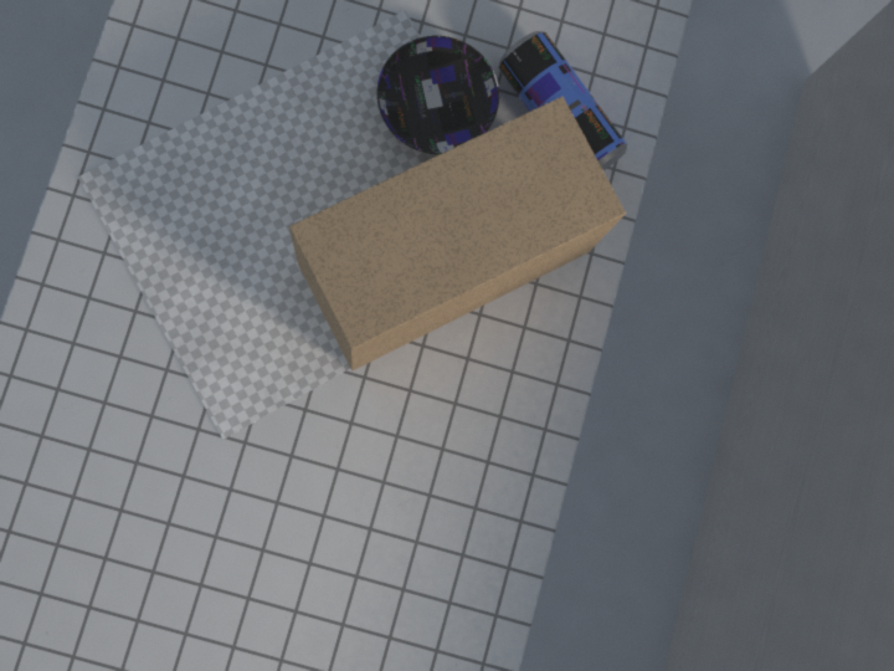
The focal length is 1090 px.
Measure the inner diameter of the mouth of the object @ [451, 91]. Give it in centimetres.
11 cm.

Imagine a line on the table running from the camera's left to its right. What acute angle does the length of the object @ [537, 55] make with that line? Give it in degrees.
55°.

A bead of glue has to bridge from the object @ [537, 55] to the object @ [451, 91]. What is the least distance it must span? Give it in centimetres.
1 cm.

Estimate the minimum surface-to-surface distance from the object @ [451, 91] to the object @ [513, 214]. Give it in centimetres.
2 cm.

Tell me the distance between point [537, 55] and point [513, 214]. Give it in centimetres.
20 cm.

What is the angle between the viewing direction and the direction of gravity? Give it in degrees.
10°.

